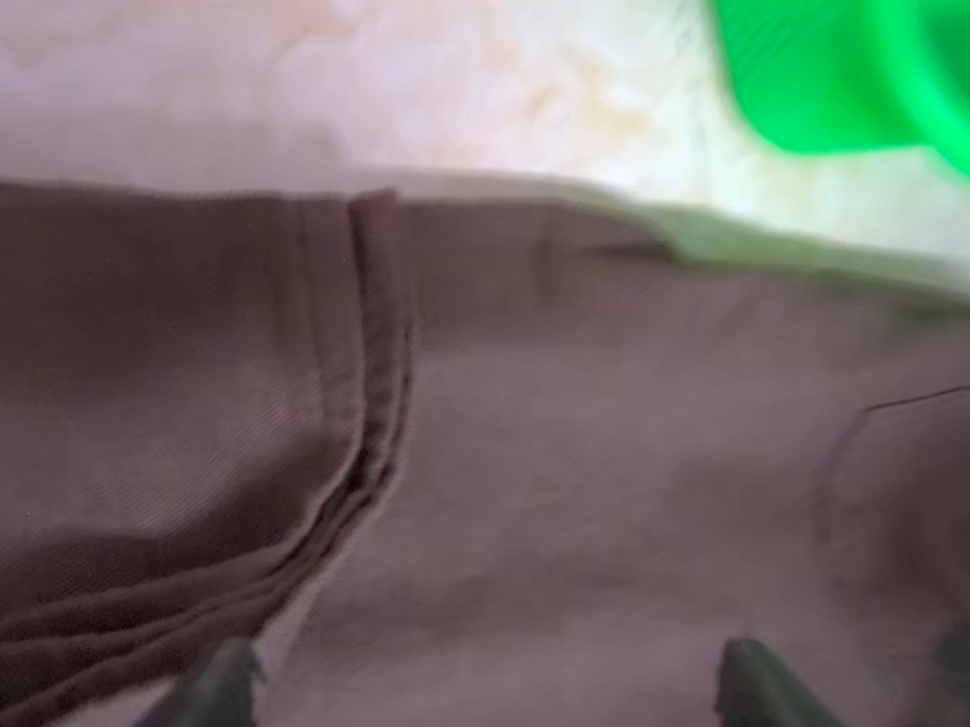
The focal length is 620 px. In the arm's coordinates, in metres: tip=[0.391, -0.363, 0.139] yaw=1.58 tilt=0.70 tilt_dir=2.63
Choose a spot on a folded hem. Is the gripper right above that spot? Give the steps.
Folded hem: pixel (364, 391)
Spot straight below the gripper: (355, 543)
Error right in the image: about 0.001 m
Error up in the image: about 0.042 m
Image right, in the arm's axes = (cos(yaw), sin(yaw)) = (cos(1.58), sin(1.58)) = (-0.009, 1.000)
Image up, in the arm's axes = (-sin(yaw), cos(yaw)) = (-1.000, -0.009)
Move = error right * image right + error up * image up = 0.001 * (-0.009, 1.000) + 0.042 * (-1.000, -0.009) = (-0.042, 0.001) m
New position = tip + move = (0.391, -0.363) + (-0.042, 0.001) = (0.349, -0.362) m
Length of the move = sqrt((-0.042)^2 + 0.001^2) = 0.042 m
Lined up (within 0.02 m)? 0.042 >= 0.02, so no
